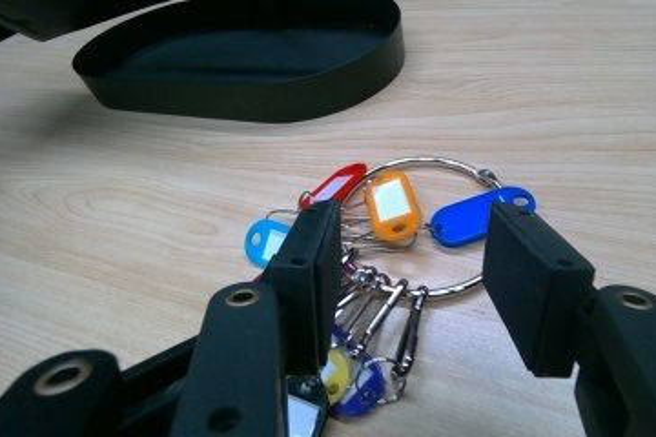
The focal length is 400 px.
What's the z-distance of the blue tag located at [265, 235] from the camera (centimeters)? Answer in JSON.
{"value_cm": 18.6}
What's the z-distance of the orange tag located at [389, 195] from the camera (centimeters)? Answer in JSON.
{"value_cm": 18.3}
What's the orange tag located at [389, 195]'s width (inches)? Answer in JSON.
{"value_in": 0.8}
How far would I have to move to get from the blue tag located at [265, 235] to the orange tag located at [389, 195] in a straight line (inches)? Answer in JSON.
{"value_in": 2.4}
